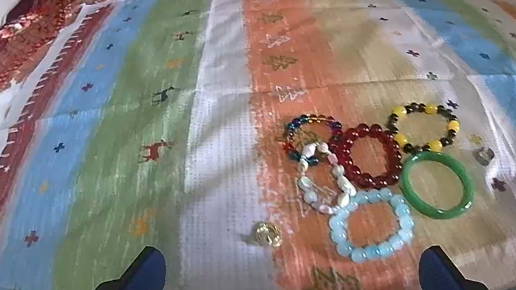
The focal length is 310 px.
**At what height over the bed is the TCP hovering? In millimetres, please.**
91 mm

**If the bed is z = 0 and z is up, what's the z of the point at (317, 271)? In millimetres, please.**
0 mm

